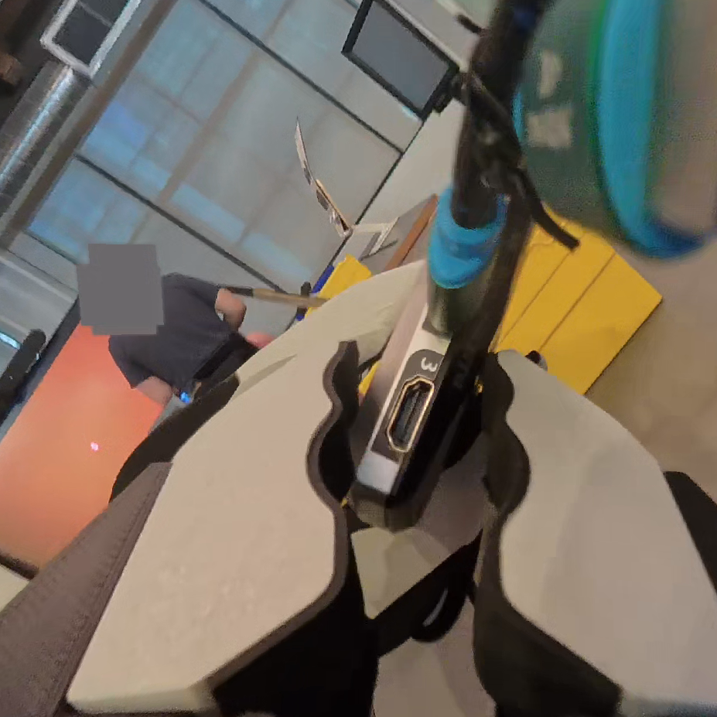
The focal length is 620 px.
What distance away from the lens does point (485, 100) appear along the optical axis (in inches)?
3.34

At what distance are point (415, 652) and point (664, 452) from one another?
0.753ft

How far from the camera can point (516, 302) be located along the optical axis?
40.3cm

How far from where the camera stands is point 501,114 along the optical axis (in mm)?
83

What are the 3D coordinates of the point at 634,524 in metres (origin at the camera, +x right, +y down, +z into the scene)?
(0.037, 0.022, 0.078)

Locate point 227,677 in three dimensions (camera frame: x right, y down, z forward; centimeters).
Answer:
(-1.3, 3.3, 6.3)

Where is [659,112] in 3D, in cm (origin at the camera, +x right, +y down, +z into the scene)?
(2.9, -2.3, 5.7)

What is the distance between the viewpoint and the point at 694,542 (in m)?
0.07

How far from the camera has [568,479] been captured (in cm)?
8.6

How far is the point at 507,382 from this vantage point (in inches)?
4.33

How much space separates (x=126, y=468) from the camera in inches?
7.87

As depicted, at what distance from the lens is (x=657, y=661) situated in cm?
6.1

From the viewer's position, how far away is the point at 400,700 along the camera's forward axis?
0.41 m
